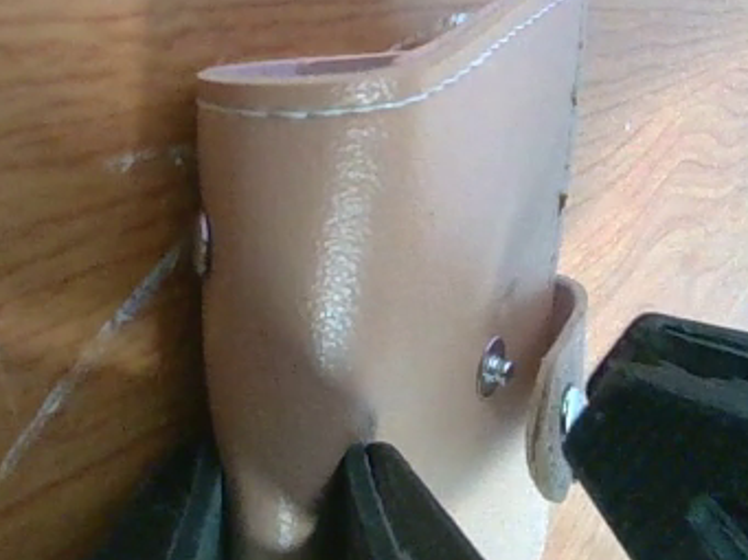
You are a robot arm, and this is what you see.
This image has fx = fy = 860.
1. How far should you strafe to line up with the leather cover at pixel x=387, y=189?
Right 1.0 centimeters
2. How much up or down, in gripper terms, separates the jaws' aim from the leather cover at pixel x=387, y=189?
Up 3.8 centimeters
